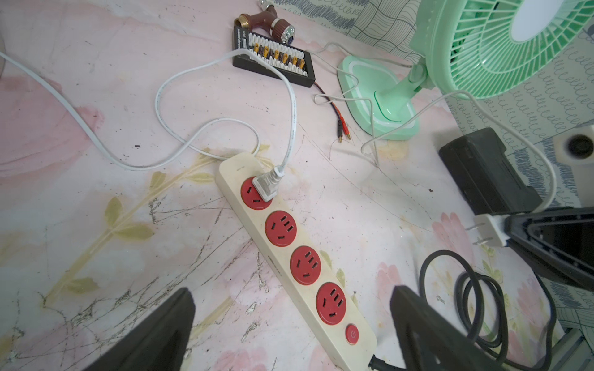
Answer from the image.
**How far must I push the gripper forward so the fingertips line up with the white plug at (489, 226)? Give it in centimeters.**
Approx. 8.6 cm.

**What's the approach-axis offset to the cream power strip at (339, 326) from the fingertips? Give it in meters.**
Estimated 0.066 m.

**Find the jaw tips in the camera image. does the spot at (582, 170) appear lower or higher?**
In the camera image, the spot at (582, 170) appears higher than the jaw tips.

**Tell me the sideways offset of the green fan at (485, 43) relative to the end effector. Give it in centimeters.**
Estimate: 24.8 cm right.

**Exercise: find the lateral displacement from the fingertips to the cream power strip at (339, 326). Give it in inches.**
Maybe 1.9 in right.

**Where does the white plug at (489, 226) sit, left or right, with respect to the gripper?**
Easy: right.

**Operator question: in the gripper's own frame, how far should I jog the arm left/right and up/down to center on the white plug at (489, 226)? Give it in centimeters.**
It's 17.6 cm right and 3.0 cm down.

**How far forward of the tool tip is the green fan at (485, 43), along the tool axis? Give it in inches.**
Still 9.8 in.

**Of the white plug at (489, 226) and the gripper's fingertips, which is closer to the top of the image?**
The white plug at (489, 226) is nearer the top of the image than the gripper's fingertips.

